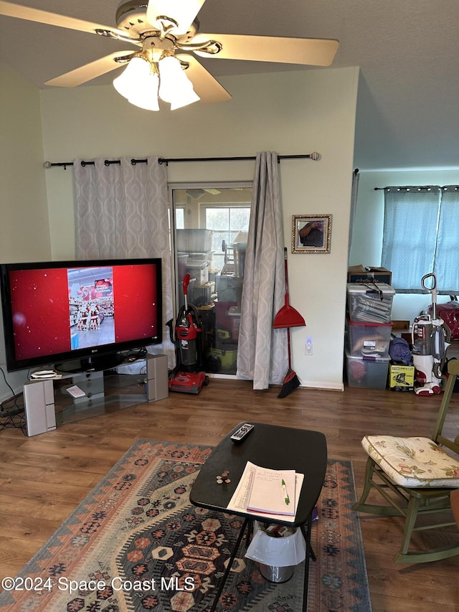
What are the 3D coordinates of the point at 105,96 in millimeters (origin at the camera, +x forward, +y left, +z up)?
(3572, 1120, 1885)

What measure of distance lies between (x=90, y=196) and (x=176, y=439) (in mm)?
2354

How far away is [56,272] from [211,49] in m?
1.94

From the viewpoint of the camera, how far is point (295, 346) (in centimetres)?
364

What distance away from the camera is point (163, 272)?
3.69 meters

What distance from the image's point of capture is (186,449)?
259 cm

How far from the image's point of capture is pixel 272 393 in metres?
3.54

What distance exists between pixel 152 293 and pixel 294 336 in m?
1.34

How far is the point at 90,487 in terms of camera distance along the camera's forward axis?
2.20 metres

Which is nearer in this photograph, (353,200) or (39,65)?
(39,65)

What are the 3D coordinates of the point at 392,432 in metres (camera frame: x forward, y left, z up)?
(2.85, -1.17, -0.91)

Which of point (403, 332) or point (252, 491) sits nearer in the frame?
point (252, 491)

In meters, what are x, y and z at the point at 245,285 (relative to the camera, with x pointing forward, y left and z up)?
(3.58, -0.15, 0.18)

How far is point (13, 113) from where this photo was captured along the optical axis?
3.35m

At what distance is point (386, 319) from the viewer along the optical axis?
3.66 m

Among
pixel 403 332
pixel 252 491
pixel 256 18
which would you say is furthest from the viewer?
pixel 403 332

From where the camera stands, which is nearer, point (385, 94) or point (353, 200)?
point (385, 94)

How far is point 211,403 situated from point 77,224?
6.87 ft

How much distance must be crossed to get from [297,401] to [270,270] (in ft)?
3.76

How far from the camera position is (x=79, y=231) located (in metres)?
3.74

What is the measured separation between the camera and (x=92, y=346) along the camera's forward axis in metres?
3.20

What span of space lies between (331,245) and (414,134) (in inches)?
88.8

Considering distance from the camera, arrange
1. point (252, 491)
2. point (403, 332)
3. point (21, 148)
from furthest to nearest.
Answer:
point (403, 332) → point (21, 148) → point (252, 491)
